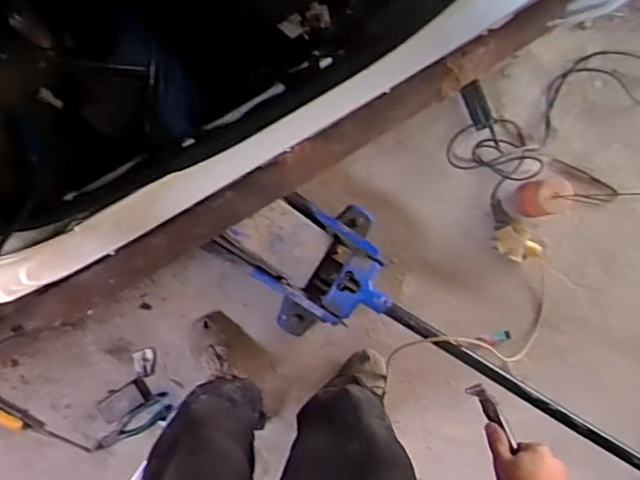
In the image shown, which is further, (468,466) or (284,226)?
(468,466)

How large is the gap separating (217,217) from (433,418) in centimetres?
82.1

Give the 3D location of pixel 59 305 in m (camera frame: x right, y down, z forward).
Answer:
(-0.419, 0.106, 0.896)

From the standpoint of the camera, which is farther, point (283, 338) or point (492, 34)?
point (283, 338)

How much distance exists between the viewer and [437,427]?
1466 mm

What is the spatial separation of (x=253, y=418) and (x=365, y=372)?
0.945 feet

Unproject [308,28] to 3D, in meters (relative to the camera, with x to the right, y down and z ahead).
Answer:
(-0.023, -0.350, 1.000)

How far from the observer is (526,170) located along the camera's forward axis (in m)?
1.41

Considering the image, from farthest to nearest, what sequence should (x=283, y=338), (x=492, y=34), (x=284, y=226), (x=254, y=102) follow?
(x=283, y=338) > (x=284, y=226) > (x=492, y=34) > (x=254, y=102)

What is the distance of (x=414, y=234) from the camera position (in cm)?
142.0

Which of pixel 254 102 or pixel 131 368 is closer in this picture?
pixel 254 102

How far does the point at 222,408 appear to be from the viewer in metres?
1.09

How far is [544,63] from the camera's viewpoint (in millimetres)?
1496

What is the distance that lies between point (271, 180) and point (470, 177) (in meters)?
0.56

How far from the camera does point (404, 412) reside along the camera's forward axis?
1.44 metres

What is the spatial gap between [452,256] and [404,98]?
1.652ft

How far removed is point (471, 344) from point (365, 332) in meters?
0.24

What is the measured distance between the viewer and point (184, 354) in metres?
1.29

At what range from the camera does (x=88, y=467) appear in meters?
1.31

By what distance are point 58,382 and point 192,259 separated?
43.0 cm

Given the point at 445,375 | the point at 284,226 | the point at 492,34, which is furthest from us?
the point at 445,375

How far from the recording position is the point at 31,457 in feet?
4.25

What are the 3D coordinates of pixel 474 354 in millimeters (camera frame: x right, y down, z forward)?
(314, 239, 1238)
